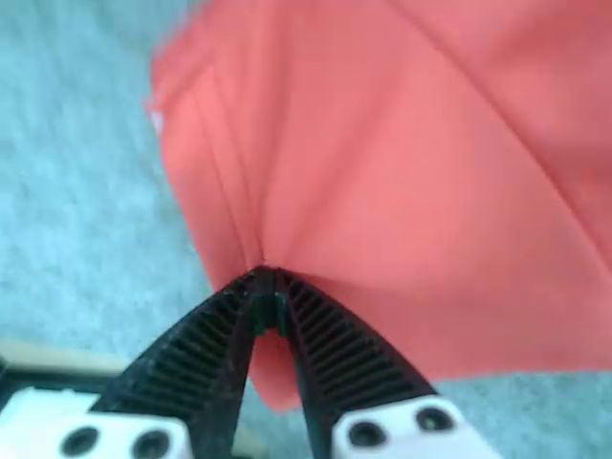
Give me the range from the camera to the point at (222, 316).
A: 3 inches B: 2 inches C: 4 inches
C
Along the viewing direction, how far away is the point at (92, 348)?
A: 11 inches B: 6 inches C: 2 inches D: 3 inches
B
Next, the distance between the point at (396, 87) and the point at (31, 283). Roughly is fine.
5 inches
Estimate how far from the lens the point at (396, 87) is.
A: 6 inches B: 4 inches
B
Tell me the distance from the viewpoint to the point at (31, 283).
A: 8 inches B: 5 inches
B
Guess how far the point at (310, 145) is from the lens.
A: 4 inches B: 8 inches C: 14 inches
A
